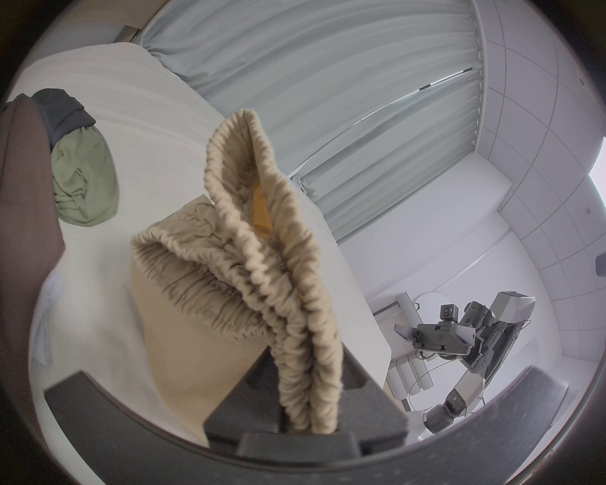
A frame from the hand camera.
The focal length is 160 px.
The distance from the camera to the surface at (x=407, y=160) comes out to 5 ft.
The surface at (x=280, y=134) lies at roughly 3 ft from the camera.
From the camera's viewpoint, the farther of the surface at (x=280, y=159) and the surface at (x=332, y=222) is the surface at (x=332, y=222).
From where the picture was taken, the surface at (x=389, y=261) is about 7 ft away.
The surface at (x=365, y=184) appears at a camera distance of 5 ft.
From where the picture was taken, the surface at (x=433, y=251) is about 6 ft away.
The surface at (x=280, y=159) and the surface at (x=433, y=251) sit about 7 ft from each other.
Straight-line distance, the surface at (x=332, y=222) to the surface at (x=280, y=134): 4 ft.
